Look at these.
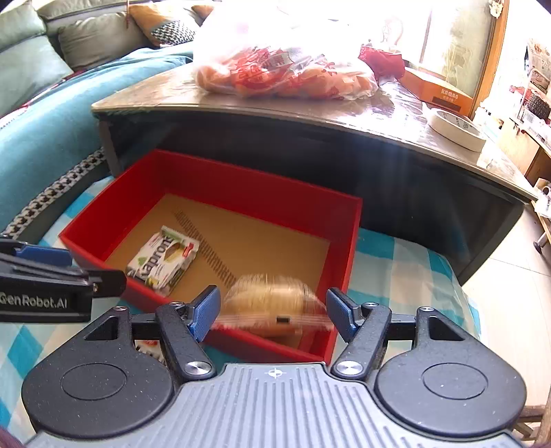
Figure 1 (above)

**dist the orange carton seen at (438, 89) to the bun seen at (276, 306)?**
0.50 m

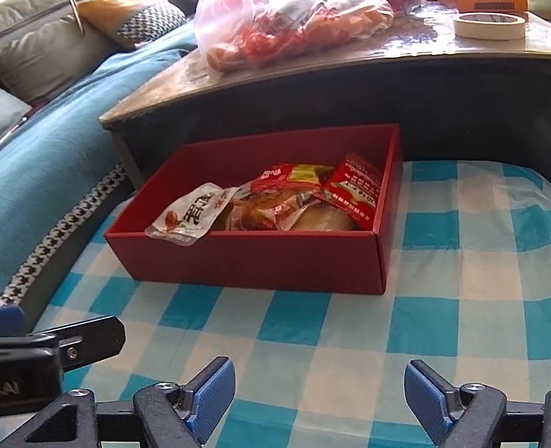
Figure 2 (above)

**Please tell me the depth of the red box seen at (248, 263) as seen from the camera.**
0.35 m

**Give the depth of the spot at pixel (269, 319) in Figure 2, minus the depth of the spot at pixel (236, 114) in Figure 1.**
0.09 m

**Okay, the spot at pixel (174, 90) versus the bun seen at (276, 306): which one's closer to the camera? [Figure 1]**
the bun seen at (276, 306)

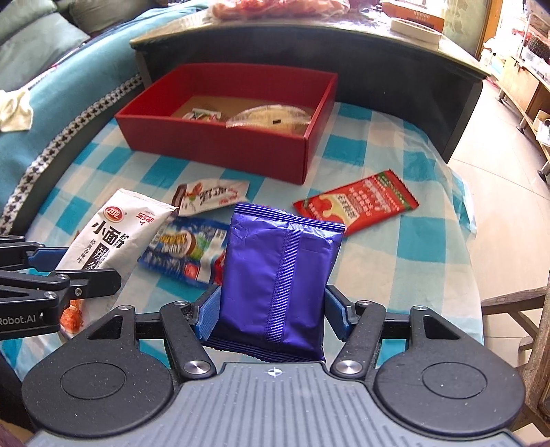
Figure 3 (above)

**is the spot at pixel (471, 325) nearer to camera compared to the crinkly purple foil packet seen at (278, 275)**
no

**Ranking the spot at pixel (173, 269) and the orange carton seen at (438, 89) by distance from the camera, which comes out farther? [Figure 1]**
the orange carton seen at (438, 89)

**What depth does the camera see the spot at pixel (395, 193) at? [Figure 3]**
0.27 m

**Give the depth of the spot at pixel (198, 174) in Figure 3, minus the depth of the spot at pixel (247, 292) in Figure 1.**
0.13 m

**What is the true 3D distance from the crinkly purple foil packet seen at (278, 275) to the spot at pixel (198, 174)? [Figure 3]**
0.22 m

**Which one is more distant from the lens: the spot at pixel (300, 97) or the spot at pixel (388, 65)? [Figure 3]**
the spot at pixel (300, 97)

